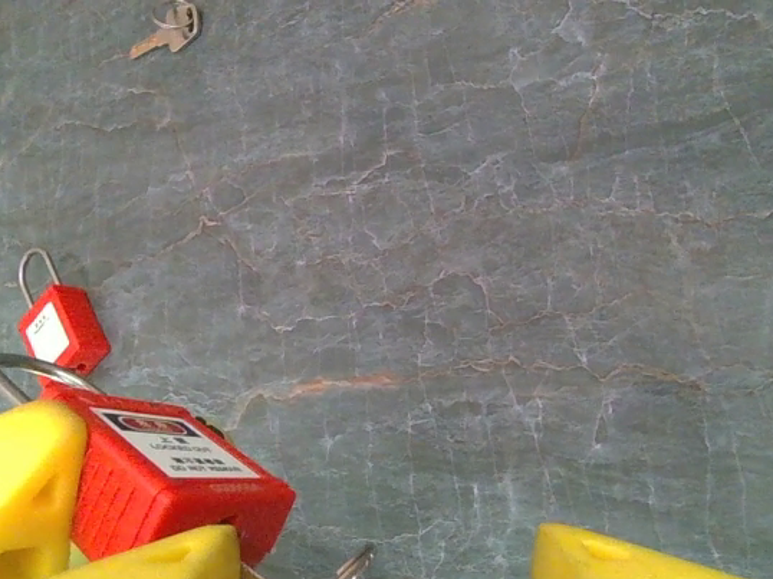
If the photo were rotated a quarter turn counterclockwise, would the padlock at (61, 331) end up nearer the top or bottom?
=> Bottom.
Which of the metal key at (188, 32) or the padlock has the larger y coordinate if y increases upward in the image?
=> The metal key.
If the metal key at (188, 32) were reflected across the gripper in the camera view, which side of the gripper would it end up on, right or left?
=> Right.
If a push sent the padlock sliding toward the metal key at (188, 32), which direction would it head from the camera's viewpoint, right or left?
=> Right.
